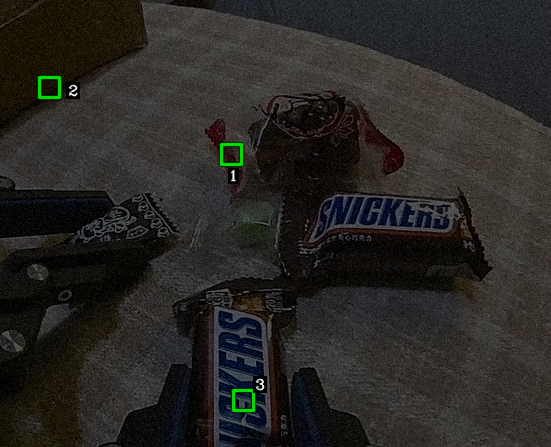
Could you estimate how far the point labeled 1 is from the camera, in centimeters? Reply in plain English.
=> About 16.9 cm from the camera.
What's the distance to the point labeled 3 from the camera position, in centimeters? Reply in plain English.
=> The camera is 10.1 cm from the point labeled 3.
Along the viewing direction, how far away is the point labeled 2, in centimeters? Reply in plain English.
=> 22.0 cm or so.
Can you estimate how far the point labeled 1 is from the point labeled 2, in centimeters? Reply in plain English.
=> Around 14.6 cm.
